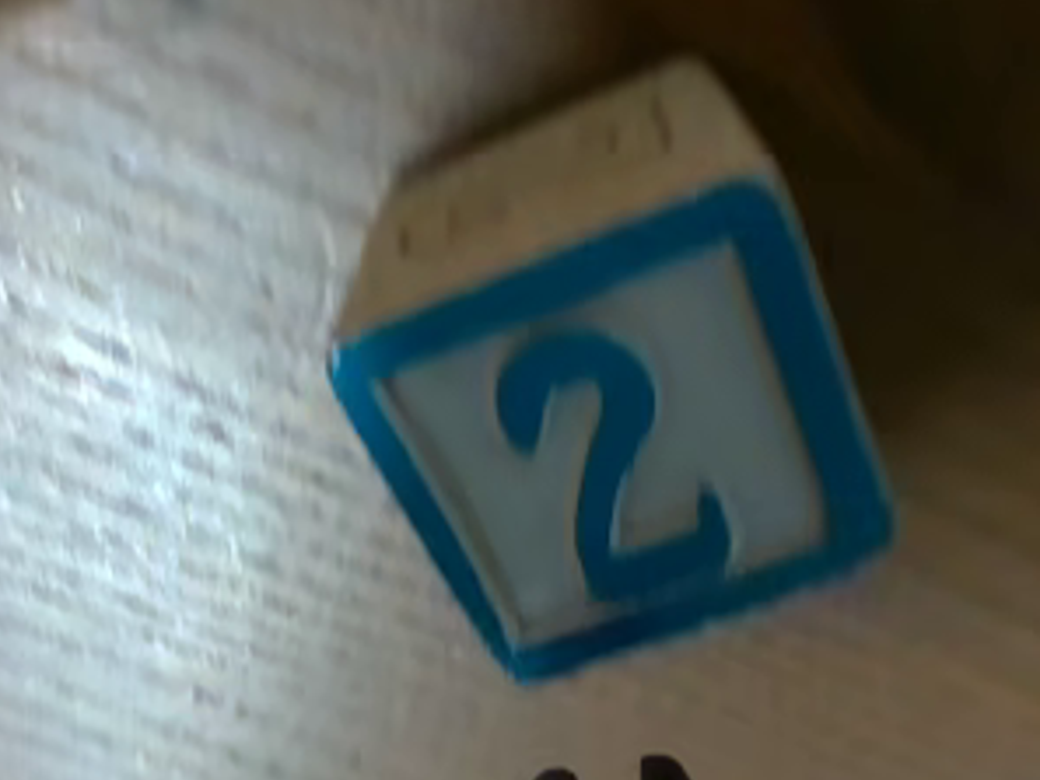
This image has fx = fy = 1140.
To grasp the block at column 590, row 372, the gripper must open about 29 mm.
